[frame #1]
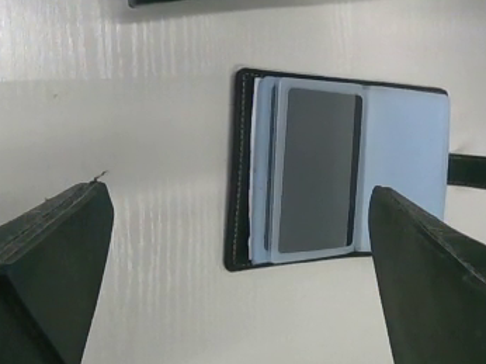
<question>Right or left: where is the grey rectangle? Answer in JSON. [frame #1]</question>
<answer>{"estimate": "right"}</answer>
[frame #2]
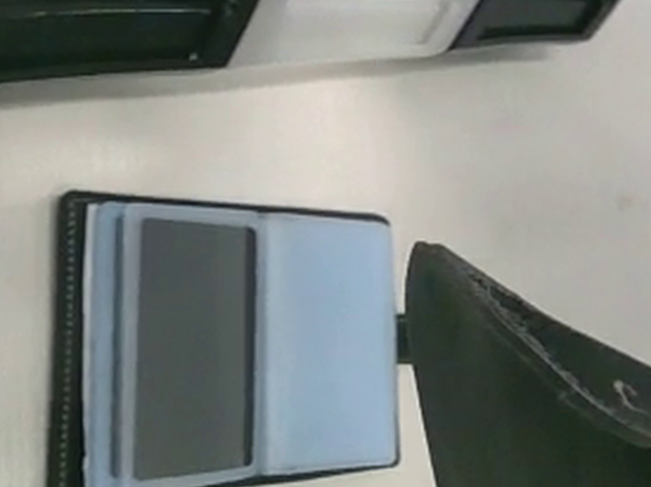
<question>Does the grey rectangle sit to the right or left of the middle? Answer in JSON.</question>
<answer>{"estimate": "left"}</answer>
